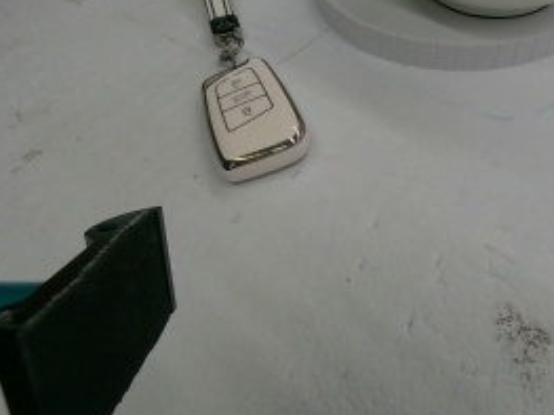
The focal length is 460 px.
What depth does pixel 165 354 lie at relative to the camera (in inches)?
6.24

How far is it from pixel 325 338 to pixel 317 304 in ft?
0.04

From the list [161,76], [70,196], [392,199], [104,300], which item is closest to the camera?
[104,300]

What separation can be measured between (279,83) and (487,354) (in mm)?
143

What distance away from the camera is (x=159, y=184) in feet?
0.68

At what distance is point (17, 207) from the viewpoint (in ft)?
0.69

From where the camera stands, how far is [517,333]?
0.14 m

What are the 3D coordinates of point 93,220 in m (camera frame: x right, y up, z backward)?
(-0.074, -0.005, -0.199)

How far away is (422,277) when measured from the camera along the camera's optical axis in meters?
0.16

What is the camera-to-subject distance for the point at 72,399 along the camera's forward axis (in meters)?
0.07

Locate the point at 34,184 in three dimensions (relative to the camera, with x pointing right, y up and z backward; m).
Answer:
(-0.106, 0.010, -0.218)

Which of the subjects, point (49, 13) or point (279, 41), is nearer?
point (279, 41)

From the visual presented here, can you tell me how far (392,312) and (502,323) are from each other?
36mm

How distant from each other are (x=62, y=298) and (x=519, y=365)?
5.15 inches

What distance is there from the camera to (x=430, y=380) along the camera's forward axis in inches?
5.43

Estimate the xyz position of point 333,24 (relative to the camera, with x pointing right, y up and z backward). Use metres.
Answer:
(0.033, 0.103, -0.255)

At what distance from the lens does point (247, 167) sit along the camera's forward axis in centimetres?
19.1

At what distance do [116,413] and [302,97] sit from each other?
154mm

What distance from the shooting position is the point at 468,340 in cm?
14.3

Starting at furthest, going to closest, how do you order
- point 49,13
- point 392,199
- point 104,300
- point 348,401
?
point 49,13 > point 392,199 > point 348,401 > point 104,300

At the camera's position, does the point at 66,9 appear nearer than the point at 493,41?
No

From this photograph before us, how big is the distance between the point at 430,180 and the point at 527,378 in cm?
8.3

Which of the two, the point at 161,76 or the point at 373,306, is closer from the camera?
the point at 373,306
